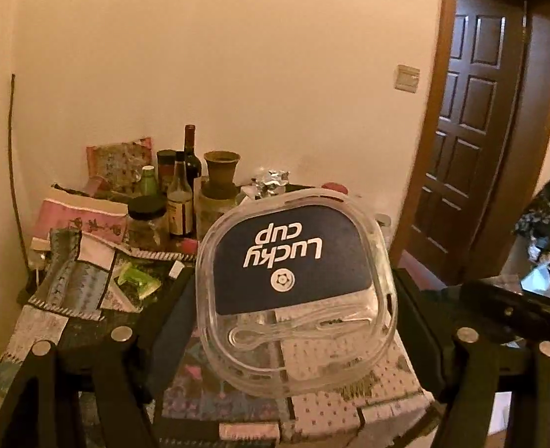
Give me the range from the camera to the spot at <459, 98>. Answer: About 58.8 inches from the camera.
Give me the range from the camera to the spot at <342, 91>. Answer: About 33.5 inches from the camera.
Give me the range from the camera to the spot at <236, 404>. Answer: About 15.4 inches from the camera.
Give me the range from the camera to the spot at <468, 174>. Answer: About 60.8 inches from the camera.
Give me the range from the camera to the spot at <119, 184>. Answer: About 33.0 inches from the camera.
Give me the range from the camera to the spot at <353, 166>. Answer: About 38.5 inches from the camera.
